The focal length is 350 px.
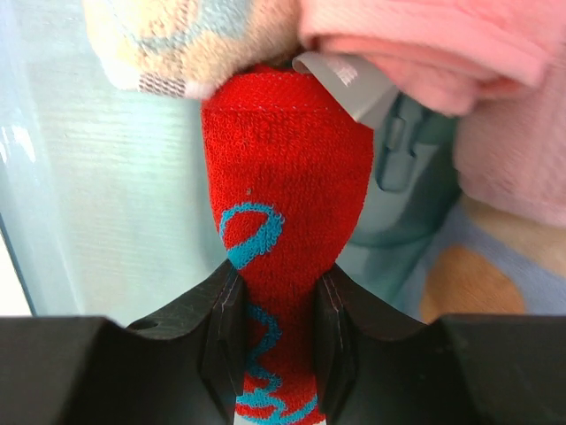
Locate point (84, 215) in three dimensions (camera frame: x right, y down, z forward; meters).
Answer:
(-0.107, 0.002, 0.188)

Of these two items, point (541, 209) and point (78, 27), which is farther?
point (78, 27)

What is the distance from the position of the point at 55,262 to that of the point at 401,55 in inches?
8.45

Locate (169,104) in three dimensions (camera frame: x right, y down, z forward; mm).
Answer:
(-50, -48, 156)

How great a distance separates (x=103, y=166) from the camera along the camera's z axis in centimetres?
17.3

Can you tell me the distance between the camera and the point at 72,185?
17.9 centimetres

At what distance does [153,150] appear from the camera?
6.60 inches

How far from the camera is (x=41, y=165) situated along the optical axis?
174mm

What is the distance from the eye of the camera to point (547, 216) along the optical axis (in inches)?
3.87

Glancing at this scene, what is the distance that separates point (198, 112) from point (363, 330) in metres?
0.13

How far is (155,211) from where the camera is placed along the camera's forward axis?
18.4cm

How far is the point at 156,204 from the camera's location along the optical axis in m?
0.18

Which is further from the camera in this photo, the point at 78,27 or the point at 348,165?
the point at 78,27

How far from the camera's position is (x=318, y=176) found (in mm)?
91

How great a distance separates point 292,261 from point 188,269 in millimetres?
118

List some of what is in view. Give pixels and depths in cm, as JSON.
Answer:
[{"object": "soft pink towel", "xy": [442, 45], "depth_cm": 7.8}]

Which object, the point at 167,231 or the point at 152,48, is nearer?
the point at 152,48
